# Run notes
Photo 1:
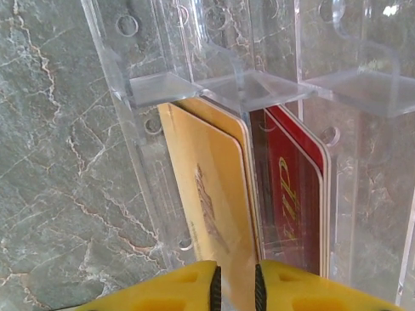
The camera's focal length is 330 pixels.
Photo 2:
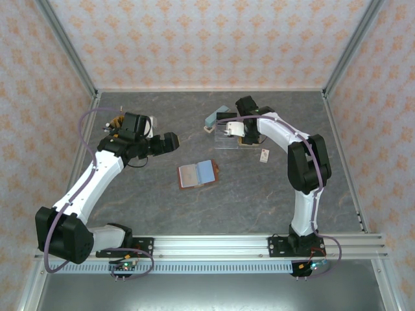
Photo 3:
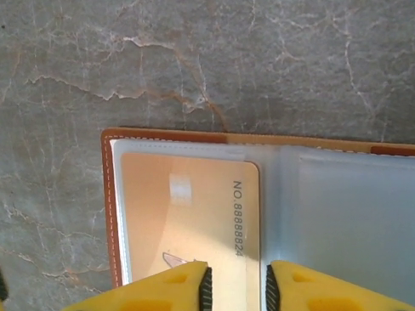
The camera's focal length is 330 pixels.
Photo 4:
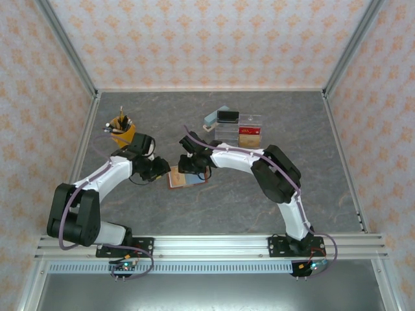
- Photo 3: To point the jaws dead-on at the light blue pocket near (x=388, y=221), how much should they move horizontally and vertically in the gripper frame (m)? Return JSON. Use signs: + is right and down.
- {"right_m": 0.037, "down_m": -0.021}
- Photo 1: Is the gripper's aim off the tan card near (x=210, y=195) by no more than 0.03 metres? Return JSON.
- {"estimate": true}
